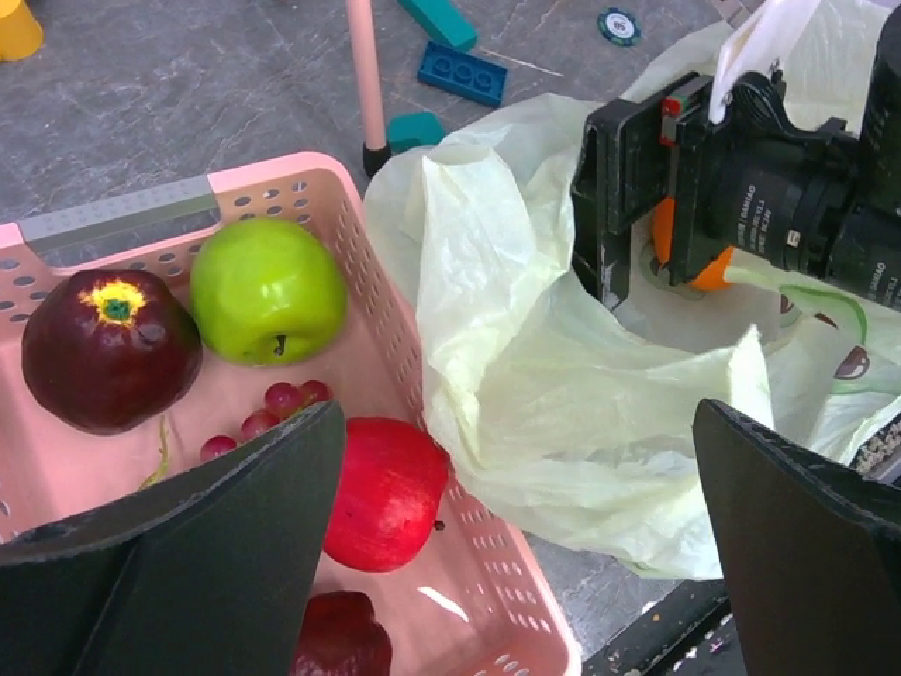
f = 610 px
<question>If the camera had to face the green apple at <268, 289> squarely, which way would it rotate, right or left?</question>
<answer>left</answer>
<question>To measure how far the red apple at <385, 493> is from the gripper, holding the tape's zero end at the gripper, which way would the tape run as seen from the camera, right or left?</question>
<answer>left</answer>
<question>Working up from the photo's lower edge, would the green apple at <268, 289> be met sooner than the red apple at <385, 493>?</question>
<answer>no</answer>
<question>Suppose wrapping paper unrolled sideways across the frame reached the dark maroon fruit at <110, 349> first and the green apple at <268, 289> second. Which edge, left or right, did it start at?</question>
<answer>left</answer>
